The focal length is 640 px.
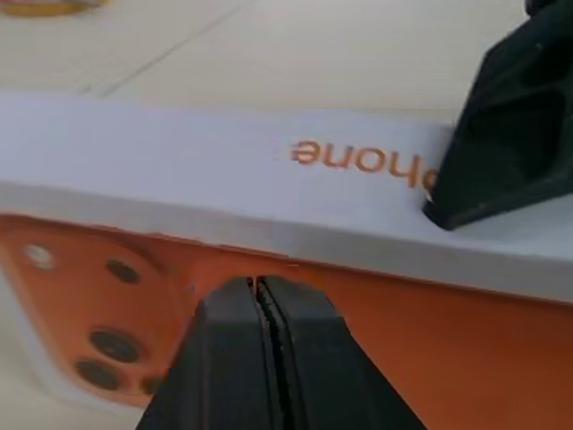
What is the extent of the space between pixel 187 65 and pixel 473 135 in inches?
14.20

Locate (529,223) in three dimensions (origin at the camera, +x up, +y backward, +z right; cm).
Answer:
(-0.1, -11.0, 3.9)

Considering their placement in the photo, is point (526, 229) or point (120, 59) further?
point (120, 59)

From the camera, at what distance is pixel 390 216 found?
11.3 cm

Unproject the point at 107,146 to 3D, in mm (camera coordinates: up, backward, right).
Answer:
(14, -130, -37)

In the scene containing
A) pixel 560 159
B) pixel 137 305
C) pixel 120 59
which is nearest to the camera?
pixel 560 159

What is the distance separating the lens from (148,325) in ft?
0.489

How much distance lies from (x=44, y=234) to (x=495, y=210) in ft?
0.296

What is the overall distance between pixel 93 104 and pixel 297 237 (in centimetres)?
5.6

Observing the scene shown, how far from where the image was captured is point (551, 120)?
110 mm

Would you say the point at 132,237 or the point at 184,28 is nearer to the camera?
the point at 132,237

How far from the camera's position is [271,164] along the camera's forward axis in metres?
0.123

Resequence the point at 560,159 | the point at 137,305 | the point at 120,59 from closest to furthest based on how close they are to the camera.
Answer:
the point at 560,159 → the point at 137,305 → the point at 120,59

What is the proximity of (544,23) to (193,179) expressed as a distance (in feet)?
0.215

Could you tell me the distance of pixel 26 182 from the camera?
126 mm

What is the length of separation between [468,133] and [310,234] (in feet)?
0.102

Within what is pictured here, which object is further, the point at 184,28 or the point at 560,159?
the point at 184,28

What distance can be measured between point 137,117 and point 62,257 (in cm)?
3.6

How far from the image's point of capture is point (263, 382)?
0.068 m

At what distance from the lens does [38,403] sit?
183 mm

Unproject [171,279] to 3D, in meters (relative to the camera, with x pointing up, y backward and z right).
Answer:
(-0.014, -0.135, -0.025)

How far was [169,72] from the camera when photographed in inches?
17.10

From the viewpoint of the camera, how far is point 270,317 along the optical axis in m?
0.084
